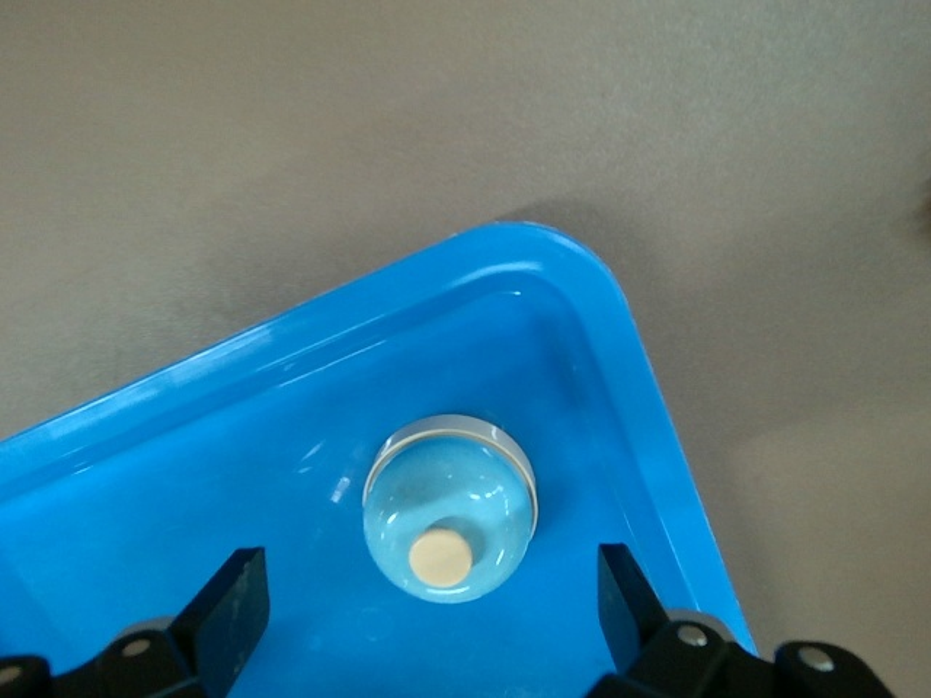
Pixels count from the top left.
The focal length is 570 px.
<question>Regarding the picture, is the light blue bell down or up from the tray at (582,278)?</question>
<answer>Down</answer>
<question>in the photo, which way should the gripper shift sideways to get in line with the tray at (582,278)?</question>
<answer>Right</answer>
